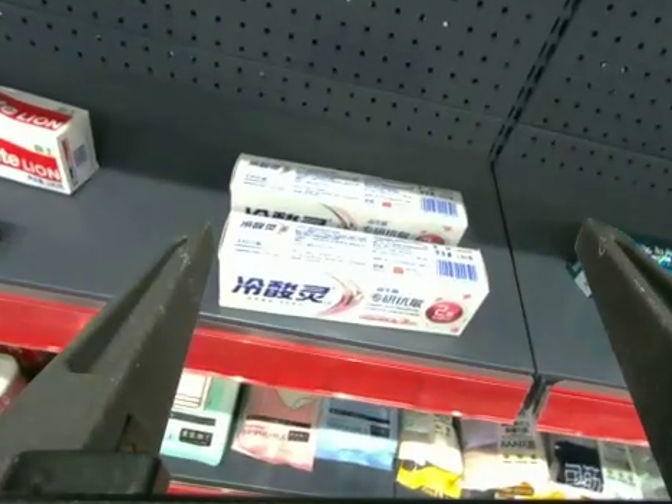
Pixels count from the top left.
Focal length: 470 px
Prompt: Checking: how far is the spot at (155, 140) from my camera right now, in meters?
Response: The depth is 0.469 m.

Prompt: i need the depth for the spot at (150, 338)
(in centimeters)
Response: That's 9.2 cm.

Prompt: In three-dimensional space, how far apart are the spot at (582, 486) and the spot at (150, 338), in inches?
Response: I get 28.2 in.

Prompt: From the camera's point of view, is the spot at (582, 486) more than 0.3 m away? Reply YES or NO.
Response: YES.

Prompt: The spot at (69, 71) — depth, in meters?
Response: Somewhere near 0.522 m.

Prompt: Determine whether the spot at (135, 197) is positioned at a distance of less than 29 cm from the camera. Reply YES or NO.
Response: NO.

